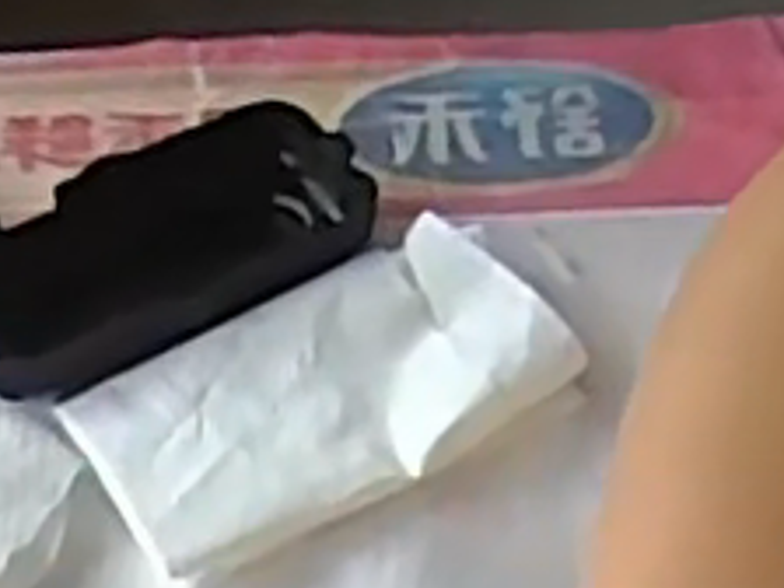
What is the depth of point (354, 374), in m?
0.48
